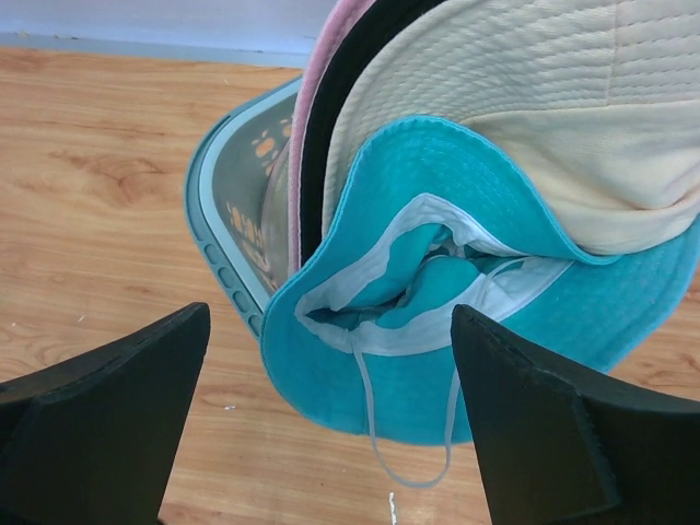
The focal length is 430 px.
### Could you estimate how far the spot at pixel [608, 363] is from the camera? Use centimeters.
17.0 centimeters, roughly.

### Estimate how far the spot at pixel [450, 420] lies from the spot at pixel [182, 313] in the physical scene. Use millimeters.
They're about 115 millimeters apart.

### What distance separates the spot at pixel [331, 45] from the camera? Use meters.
Its depth is about 0.155 meters.

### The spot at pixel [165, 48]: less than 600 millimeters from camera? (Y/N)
Y

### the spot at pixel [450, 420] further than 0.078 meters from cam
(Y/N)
Y

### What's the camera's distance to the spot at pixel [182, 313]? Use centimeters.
It's about 13.2 centimeters away.

